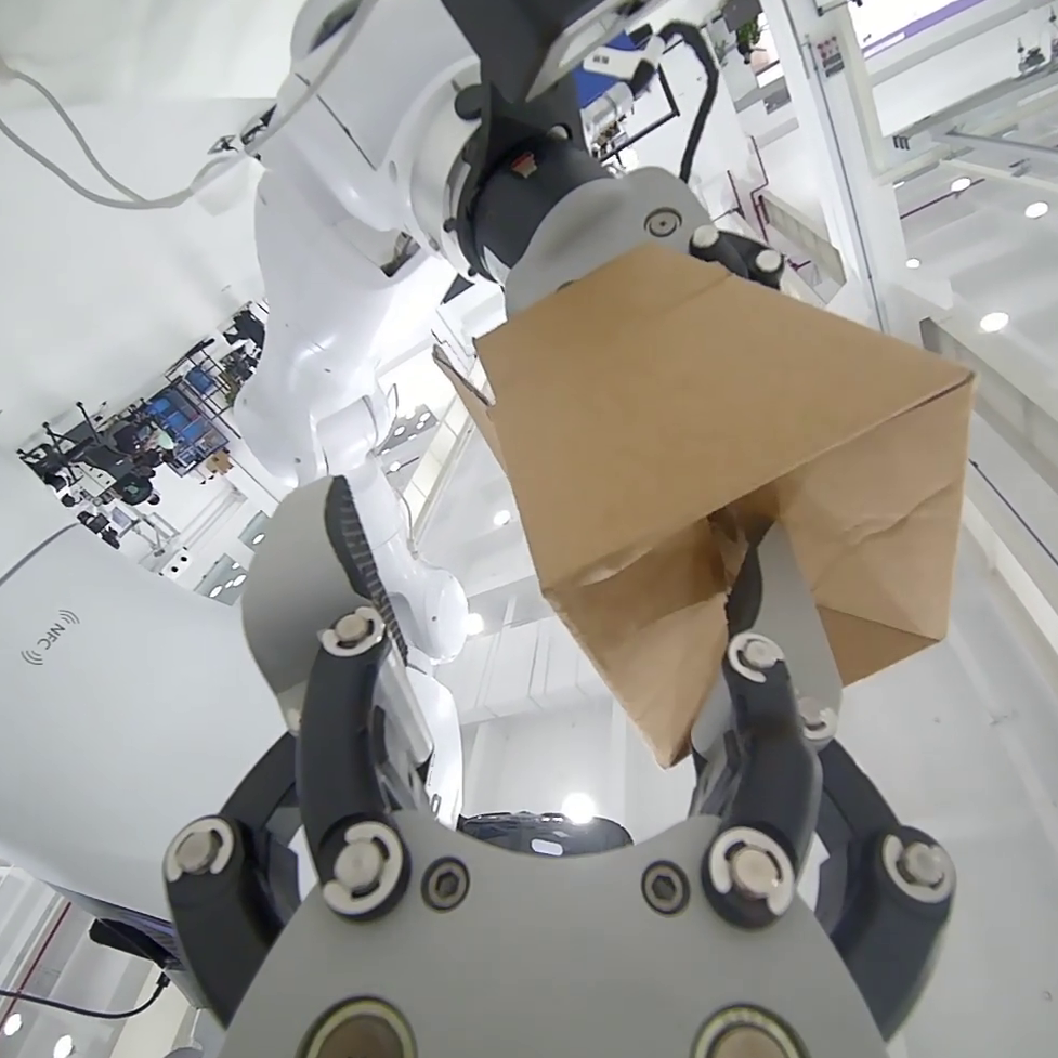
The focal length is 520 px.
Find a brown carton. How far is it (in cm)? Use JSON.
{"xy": [673, 402], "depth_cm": 10.8}
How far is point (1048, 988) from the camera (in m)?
2.723
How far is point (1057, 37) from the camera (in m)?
4.365
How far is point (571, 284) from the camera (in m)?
0.170
